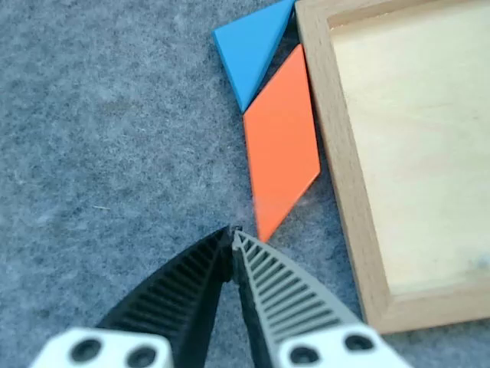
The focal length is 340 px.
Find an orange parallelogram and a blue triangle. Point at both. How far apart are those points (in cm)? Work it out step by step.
Orange parallelogram: pixel (281, 146), depth ≈ 12.3 cm
Blue triangle: pixel (253, 45), depth ≈ 12.7 cm
Offset across the image ≈ 3.9 cm
Depth offset = 12.7 − 12.3 = 0.4 cm
Straight-line distance = √(offset across the image² + depth offset²) = √(3.9² + 0.4²) = 3.9 cm
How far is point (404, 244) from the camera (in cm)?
12.3
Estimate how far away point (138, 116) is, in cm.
13.8
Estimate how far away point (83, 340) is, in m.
0.070
